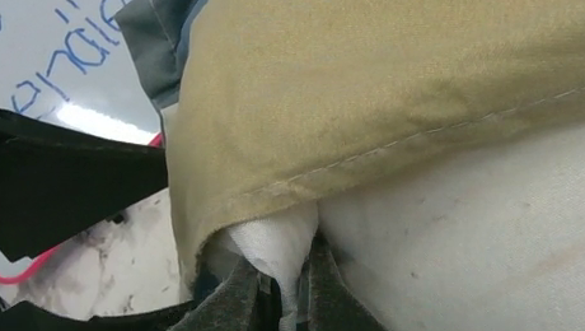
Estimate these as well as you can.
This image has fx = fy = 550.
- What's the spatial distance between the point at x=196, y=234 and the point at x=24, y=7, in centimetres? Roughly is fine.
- From the point at x=196, y=234 to the point at x=24, y=7 it is 43 centimetres.
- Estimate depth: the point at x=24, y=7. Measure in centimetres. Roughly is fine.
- The point at x=24, y=7 sits 48 centimetres from the camera.
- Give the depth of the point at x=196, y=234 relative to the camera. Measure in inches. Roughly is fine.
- The z-distance from the camera to the point at x=196, y=234 is 5 inches.
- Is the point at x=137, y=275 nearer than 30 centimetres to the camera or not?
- no
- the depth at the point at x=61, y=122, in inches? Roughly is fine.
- The point at x=61, y=122 sits 19 inches from the camera.
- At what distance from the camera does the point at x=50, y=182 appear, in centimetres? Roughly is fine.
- The point at x=50, y=182 lies at roughly 19 centimetres from the camera.
